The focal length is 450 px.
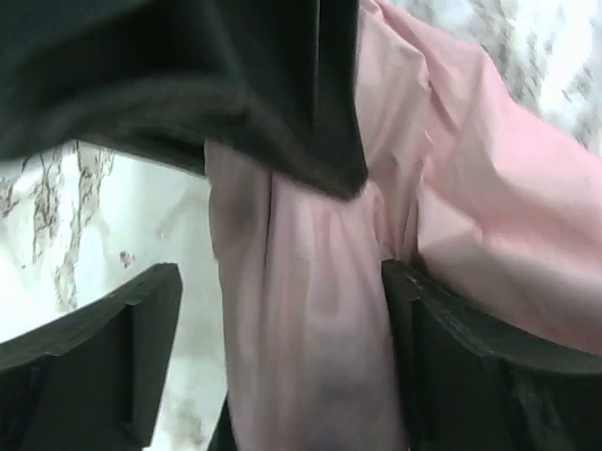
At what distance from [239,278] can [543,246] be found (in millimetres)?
78

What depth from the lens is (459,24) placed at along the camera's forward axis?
0.487 feet

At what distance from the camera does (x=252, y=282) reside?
11.7 centimetres

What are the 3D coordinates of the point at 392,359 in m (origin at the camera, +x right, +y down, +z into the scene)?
(0.024, 0.036, 0.119)

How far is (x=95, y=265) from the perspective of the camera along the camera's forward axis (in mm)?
203

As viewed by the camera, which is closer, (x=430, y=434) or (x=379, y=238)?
(x=430, y=434)

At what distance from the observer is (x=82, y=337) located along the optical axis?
8.6cm

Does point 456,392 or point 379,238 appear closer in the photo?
point 456,392

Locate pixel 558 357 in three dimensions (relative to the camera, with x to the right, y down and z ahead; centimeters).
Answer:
(4.0, 2.0, 6.9)

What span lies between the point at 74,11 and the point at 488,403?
71mm

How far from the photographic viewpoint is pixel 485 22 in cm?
14.6

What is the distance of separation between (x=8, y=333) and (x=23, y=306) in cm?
1.9

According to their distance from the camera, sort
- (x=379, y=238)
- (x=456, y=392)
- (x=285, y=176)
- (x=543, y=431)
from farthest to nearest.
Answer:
(x=379, y=238)
(x=285, y=176)
(x=456, y=392)
(x=543, y=431)

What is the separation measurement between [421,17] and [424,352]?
0.373 feet

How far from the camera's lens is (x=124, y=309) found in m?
0.101

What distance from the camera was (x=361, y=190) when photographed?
0.421ft

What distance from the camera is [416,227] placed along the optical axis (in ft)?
0.422

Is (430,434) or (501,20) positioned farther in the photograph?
(501,20)

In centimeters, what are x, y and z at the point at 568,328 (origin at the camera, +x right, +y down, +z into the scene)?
(6.5, 2.5, 10.8)

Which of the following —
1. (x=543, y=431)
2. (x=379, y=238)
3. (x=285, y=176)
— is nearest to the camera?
(x=543, y=431)

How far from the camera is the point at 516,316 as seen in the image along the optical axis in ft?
0.372

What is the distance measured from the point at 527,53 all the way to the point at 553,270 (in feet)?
0.254
